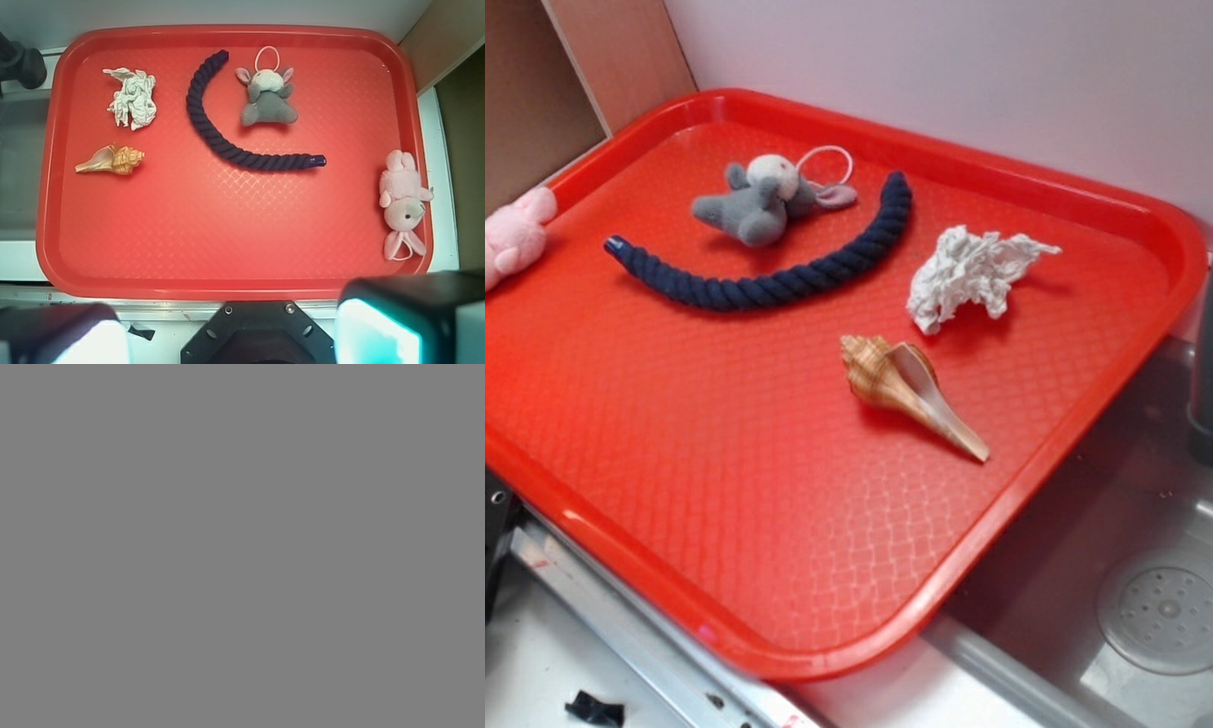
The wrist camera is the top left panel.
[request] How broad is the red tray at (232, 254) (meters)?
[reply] 0.422 meters
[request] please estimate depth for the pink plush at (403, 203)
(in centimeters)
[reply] 29.0 centimeters
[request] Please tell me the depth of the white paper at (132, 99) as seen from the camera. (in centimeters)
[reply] 29.4 centimeters
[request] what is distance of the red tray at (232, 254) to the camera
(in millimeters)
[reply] 298 millimeters
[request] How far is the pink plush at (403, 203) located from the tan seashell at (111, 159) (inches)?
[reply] 12.2 inches
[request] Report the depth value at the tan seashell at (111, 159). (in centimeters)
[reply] 28.6 centimeters
